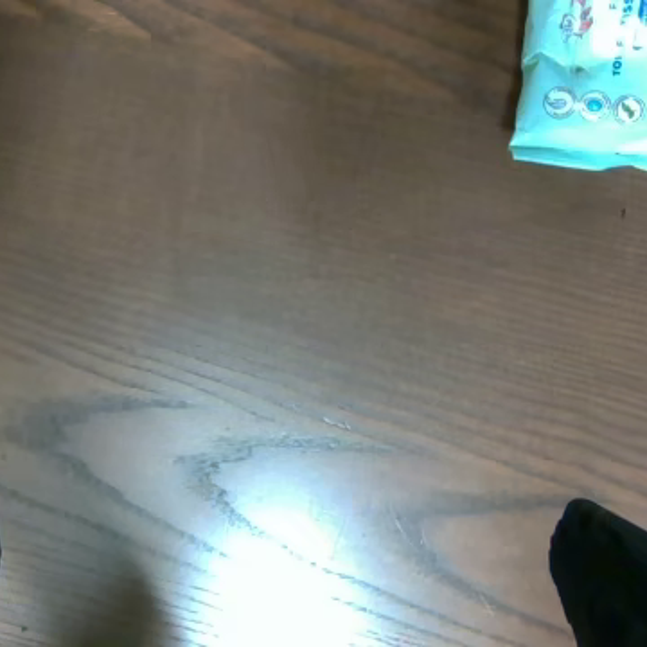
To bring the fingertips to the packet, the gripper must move 15.1 centimeters to the right, 6.9 centimeters up and 21.4 centimeters forward.
